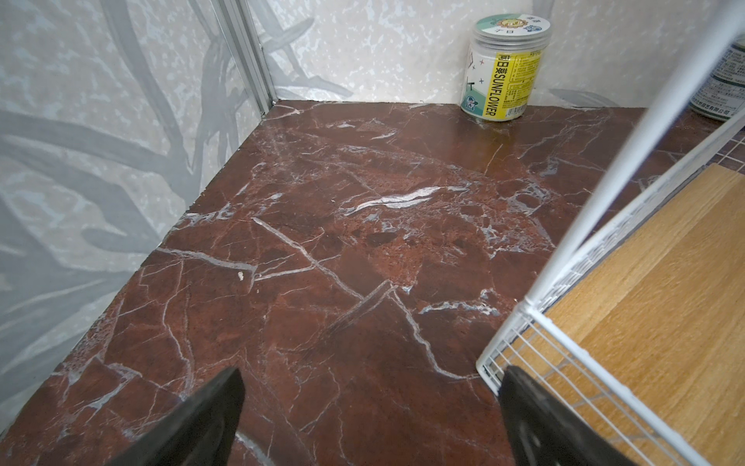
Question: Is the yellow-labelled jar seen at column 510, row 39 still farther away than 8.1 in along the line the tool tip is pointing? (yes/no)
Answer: Yes.

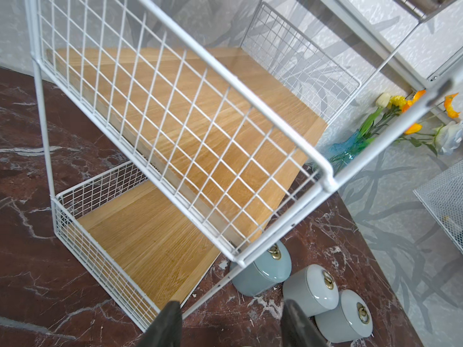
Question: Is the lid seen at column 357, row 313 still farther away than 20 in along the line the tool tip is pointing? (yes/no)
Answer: No.

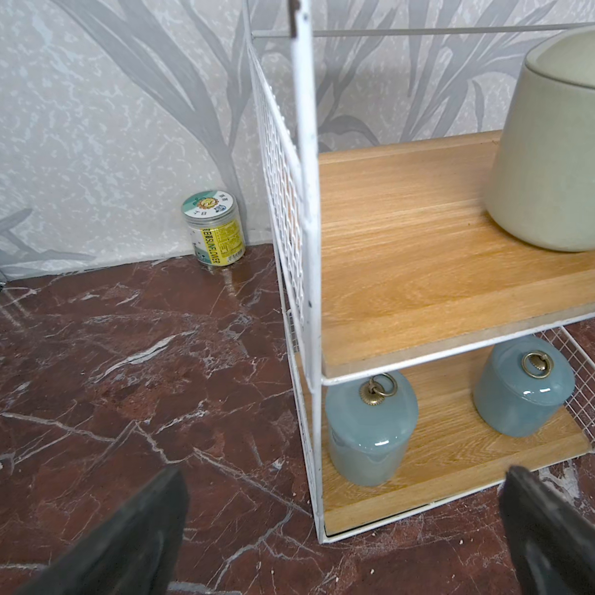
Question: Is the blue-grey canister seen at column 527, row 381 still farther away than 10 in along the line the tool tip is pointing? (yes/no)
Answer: No.

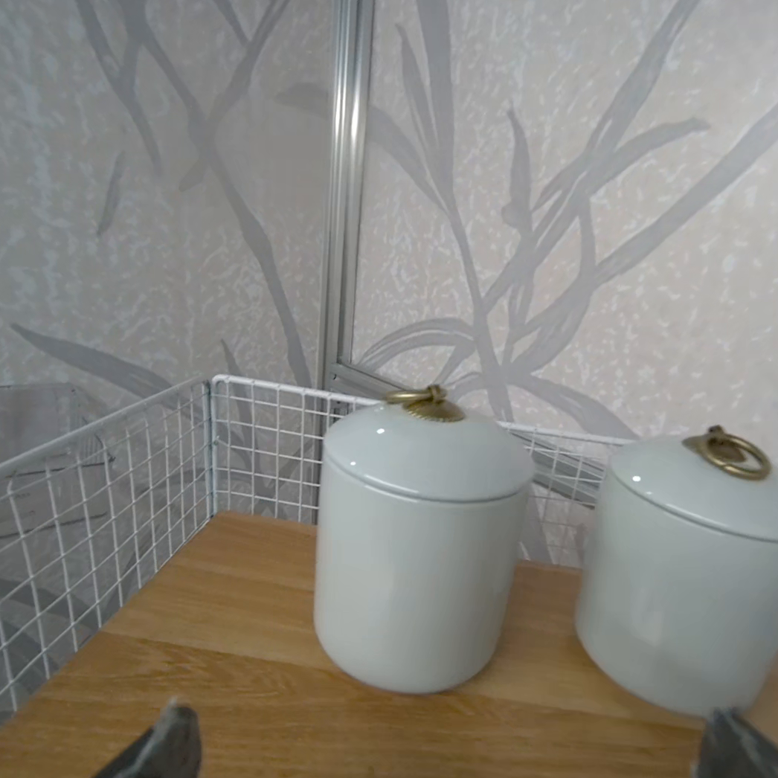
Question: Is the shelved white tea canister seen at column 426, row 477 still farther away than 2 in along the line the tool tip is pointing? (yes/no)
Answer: Yes.

